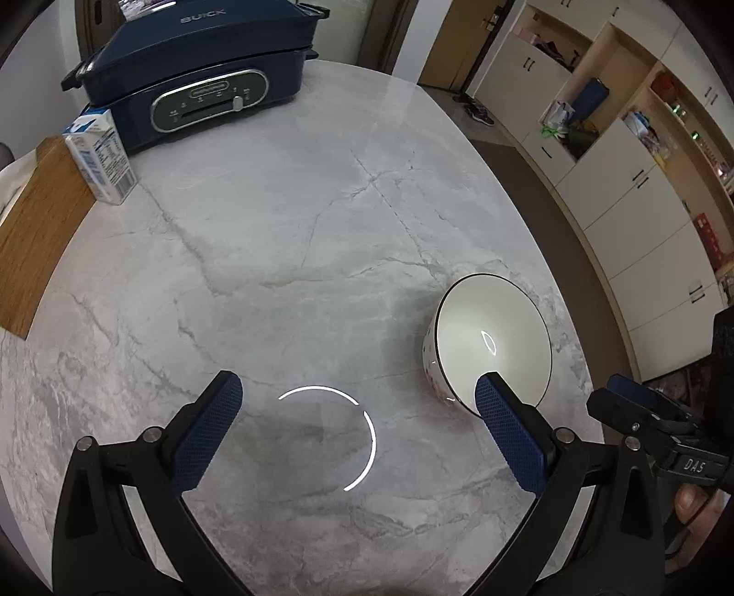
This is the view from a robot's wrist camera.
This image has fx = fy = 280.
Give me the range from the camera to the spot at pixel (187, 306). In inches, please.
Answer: approximately 8.3 in
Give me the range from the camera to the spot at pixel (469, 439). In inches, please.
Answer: approximately 8.6 in
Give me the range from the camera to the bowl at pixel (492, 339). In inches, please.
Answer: approximately 9.5 in
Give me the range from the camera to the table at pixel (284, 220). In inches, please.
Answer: approximately 10.4 in
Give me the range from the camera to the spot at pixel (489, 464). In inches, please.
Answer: approximately 8.3 in
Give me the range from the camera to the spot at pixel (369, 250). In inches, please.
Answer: approximately 10.8 in
